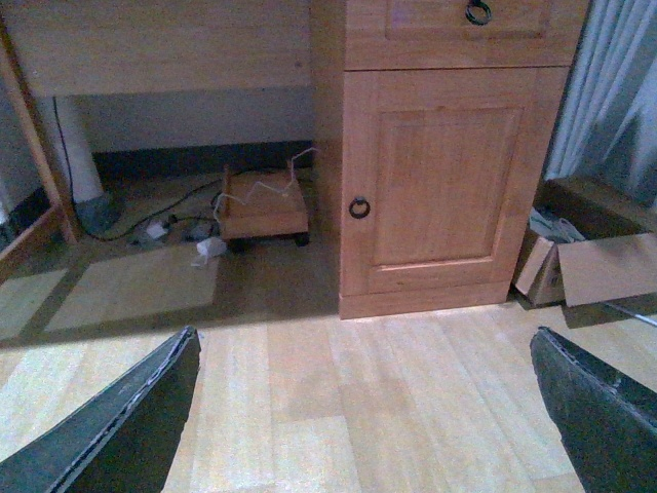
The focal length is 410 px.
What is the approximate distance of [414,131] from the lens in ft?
2.407

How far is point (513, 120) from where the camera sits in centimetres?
75.0

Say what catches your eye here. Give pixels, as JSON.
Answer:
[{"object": "cardboard box", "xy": [585, 269]}]

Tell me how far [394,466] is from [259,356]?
1.135 feet

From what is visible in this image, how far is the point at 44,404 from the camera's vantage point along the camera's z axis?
74.7 cm

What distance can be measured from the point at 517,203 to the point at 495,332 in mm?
285

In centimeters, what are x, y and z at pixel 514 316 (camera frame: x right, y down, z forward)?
(42.9, 15.1, 93.9)

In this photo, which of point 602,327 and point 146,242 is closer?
point 602,327

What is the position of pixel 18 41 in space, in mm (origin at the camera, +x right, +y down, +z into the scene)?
(-752, -510, 985)

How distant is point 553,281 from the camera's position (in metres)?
0.893

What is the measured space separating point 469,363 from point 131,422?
84.7 cm

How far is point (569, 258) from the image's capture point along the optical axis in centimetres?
82.0

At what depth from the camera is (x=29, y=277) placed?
3.671ft

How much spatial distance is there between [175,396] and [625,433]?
0.087 metres

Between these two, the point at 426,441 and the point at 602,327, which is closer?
the point at 426,441

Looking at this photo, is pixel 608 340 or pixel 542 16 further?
pixel 608 340

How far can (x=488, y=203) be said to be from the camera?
83.0 cm

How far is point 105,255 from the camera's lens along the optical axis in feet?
3.991
